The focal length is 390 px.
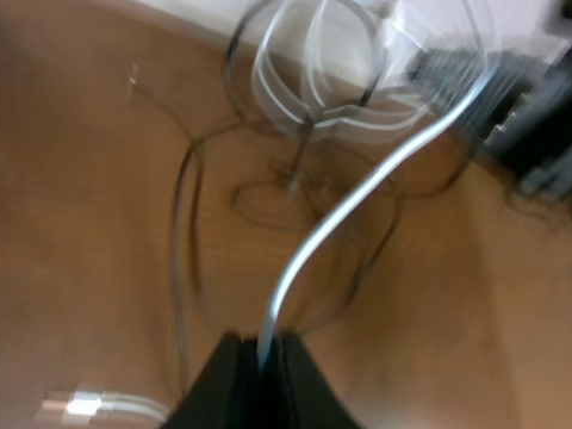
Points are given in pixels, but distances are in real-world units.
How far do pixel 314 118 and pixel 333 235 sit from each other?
0.211m

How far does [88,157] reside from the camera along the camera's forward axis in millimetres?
408

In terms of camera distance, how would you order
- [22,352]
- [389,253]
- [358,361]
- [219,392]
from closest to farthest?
[219,392]
[22,352]
[358,361]
[389,253]

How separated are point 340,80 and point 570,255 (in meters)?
0.633

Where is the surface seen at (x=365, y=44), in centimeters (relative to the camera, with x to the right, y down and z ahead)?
(13.5, -29.1, 67.1)

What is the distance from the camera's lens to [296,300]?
1.812 ft

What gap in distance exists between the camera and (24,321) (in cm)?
33.2

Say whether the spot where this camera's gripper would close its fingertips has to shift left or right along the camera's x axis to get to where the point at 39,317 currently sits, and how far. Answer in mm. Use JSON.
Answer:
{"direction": "left", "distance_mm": 220}

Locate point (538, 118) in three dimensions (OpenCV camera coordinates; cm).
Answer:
(14.8, -5.6, 23.5)

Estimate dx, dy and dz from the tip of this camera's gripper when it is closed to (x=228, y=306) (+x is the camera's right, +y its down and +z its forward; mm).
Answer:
(-65, 81, 382)

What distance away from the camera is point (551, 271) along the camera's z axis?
89.8 cm

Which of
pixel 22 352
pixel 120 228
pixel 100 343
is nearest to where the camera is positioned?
pixel 22 352

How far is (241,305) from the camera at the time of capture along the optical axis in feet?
1.609

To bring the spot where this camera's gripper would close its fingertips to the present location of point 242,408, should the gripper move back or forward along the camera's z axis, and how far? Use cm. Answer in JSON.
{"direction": "back", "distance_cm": 2.6}

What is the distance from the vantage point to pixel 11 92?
0.372 meters

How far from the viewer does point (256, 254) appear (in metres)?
0.528

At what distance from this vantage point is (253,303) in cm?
50.3

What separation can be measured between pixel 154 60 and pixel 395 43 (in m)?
0.418

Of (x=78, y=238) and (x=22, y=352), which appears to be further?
(x=78, y=238)

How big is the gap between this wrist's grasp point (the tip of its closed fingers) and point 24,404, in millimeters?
338

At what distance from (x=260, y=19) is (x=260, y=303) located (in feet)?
1.340

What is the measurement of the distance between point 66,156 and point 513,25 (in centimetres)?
74.2

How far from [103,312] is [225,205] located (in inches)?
8.04

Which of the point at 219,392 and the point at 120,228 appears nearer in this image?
the point at 219,392

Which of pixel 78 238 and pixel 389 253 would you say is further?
pixel 389 253

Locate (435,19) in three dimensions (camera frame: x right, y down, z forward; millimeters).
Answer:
(242, -316, 640)

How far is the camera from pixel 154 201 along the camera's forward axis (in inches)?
17.58
